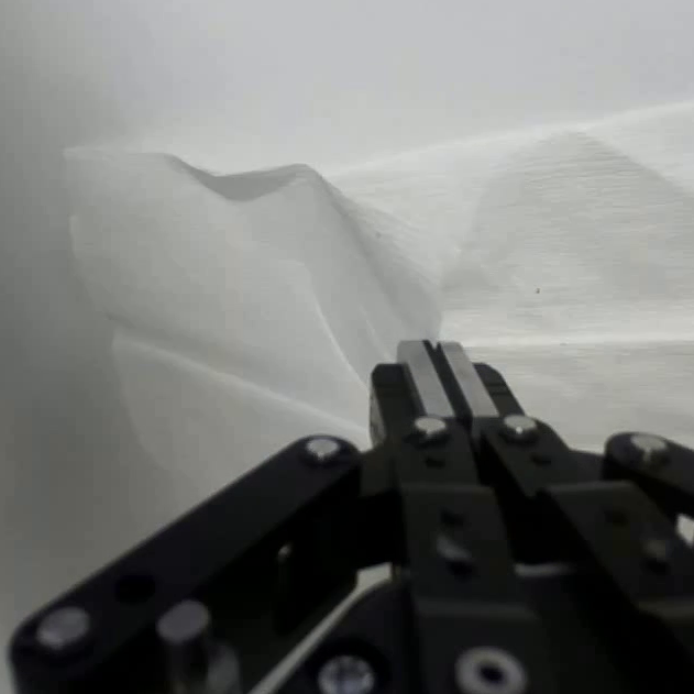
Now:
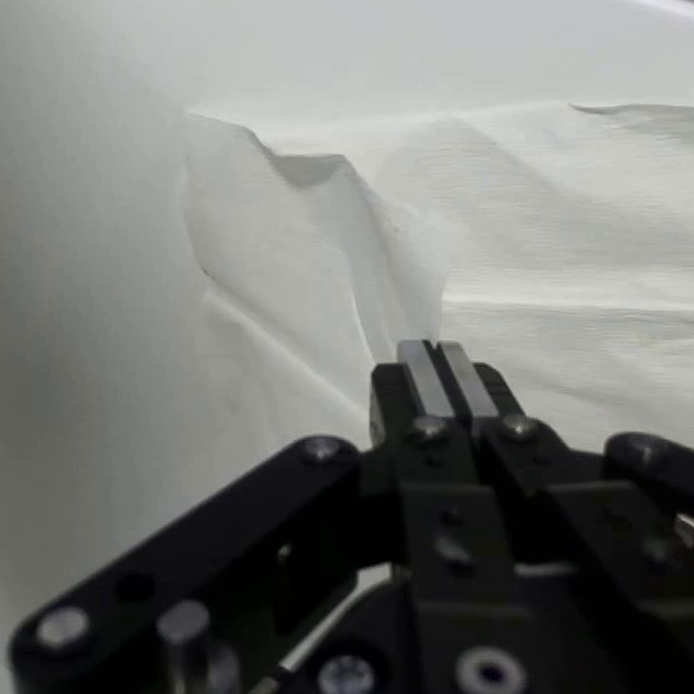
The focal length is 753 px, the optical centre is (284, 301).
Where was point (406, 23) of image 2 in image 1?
[558, 32]
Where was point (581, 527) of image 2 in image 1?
on the gripper
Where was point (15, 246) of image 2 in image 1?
[75, 336]
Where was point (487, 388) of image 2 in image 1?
on the gripper
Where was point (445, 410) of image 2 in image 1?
on the gripper
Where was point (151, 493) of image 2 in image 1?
hidden
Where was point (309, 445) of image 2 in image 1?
on the gripper
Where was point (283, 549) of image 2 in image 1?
on the gripper
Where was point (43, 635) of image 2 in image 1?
on the gripper
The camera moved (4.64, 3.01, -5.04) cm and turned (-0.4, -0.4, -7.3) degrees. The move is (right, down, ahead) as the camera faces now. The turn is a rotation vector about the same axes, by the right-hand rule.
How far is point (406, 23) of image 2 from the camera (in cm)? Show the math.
Match in image 1: (558, 32)
Lens distortion: small
Corrected for the turn = (558, 32) rotated by (0.4, 0.4, 7.3) degrees = (597, 63)
Parallax in x = 597 - 406 = 191 px
Pixels from centre = 597 - 284 = 313 px
Depth = (focal length * move right - pixels from centre * move ahead) / parallax = (753 * 4.64 - 313 * (-5.04)) / 191 = (3493.92 - (-1577.52)) / 191 = 5071.44 / 191 = 26.6 cm
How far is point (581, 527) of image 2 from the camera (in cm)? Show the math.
Match in image 1: it moves with the camera, so can't triangulate
Depth ≈ 9.5 cm
